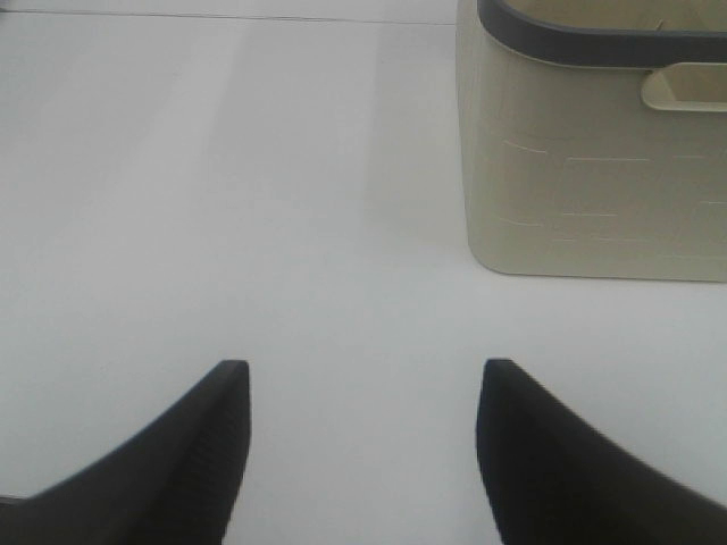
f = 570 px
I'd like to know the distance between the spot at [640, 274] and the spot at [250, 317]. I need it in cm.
29.0 centimetres or so.
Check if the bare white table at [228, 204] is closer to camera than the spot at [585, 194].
no
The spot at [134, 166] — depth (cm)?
I'd estimate 52.3 centimetres.
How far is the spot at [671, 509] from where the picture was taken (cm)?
6.8 centimetres, roughly.
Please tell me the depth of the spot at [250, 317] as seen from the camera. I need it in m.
It's roughly 0.415 metres from the lens.
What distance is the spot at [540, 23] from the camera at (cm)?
I'd say 27.0 centimetres.
